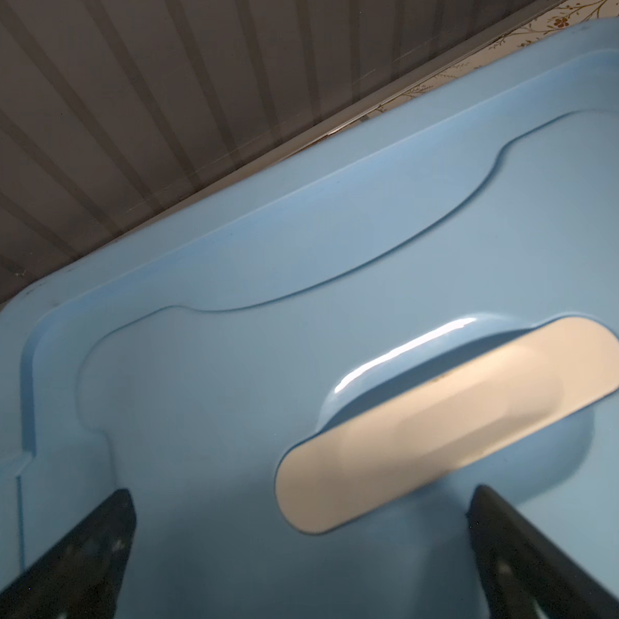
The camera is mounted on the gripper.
I'm aiming for the pale blue plastic box lid: left or right from here?
=> Right
How far off is the white oblong handle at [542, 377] from the hand's fingertips?
=> 3.2 inches
How far forward until the jaws are level with the pale blue plastic box lid?
=> 2.9 inches
camera image wise should i go up or down to be aiming at the pale blue plastic box lid
=> Up
